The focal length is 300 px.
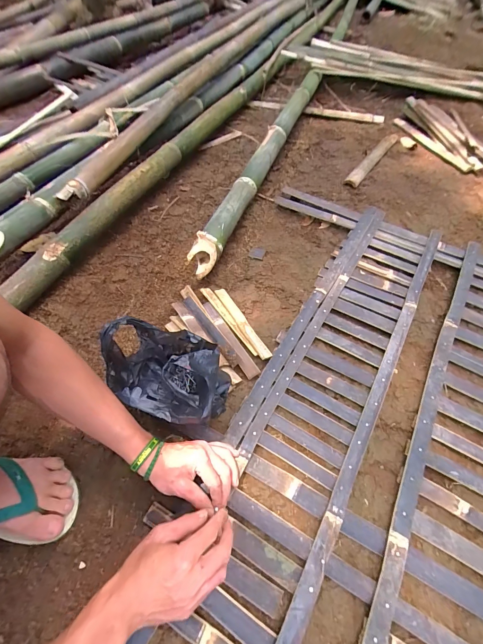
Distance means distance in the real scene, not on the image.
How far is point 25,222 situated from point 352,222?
32.62 inches

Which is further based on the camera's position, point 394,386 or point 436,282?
point 436,282

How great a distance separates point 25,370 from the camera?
0.362 metres

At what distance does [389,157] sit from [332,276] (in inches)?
25.87

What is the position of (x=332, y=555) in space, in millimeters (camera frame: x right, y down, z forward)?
(130, 332, 424)

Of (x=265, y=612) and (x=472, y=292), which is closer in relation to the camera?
(x=265, y=612)

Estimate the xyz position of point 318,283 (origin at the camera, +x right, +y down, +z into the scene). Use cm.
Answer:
(18.2, -9.1, 70.3)

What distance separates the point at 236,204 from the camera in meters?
0.767

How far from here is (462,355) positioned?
0.609 metres

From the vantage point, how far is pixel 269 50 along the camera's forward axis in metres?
1.527

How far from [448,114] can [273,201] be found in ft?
2.716

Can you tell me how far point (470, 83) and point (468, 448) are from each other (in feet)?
4.897

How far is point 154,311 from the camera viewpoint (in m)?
0.681

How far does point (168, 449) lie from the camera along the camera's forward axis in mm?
430

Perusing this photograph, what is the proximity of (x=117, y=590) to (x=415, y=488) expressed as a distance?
43.0 centimetres

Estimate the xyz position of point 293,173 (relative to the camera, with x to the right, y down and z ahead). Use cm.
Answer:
(17.5, -50.3, 101.0)

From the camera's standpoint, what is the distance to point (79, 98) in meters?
1.221

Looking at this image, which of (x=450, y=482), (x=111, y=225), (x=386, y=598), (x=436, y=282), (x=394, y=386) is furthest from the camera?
(x=111, y=225)

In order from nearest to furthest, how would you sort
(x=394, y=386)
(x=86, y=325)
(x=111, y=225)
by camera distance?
(x=394, y=386), (x=86, y=325), (x=111, y=225)

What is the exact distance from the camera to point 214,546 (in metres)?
0.365

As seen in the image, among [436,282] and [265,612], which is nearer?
[265,612]

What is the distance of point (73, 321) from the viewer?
2.131 feet

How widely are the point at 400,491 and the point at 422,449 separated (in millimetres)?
79
